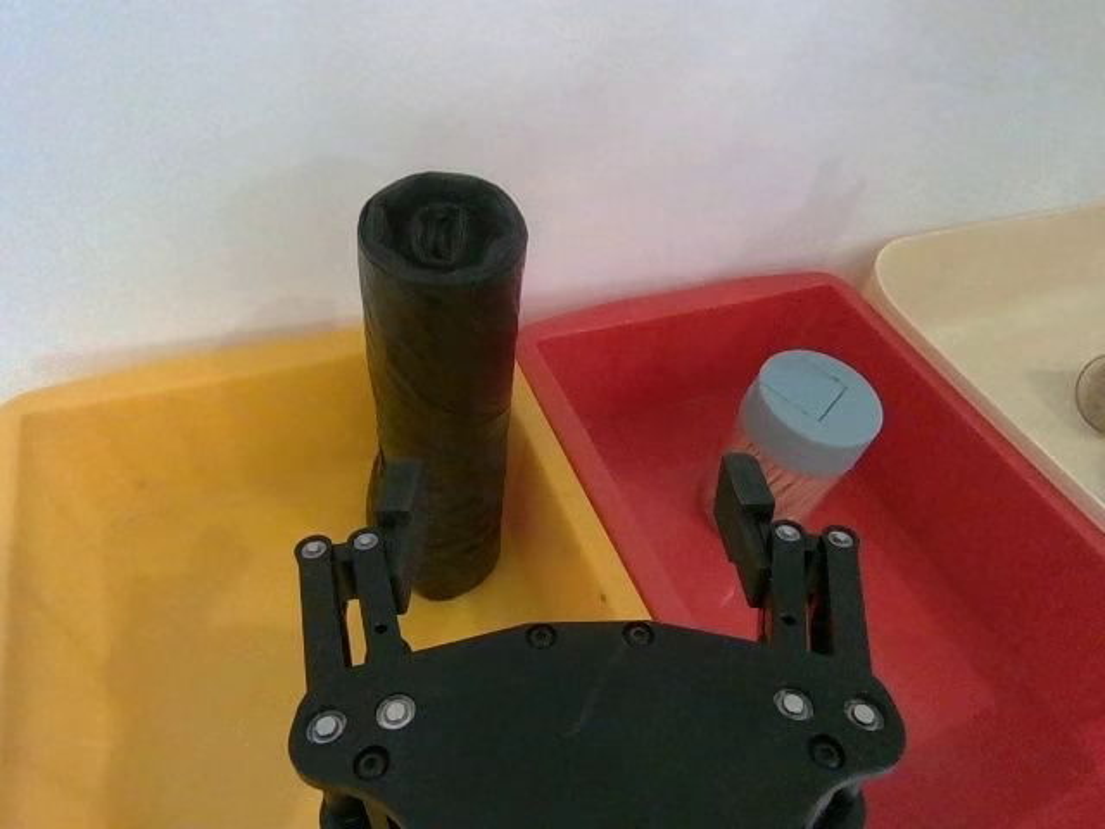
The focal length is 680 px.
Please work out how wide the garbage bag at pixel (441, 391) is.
4.1 centimetres
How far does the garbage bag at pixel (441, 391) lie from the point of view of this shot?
18.8 centimetres
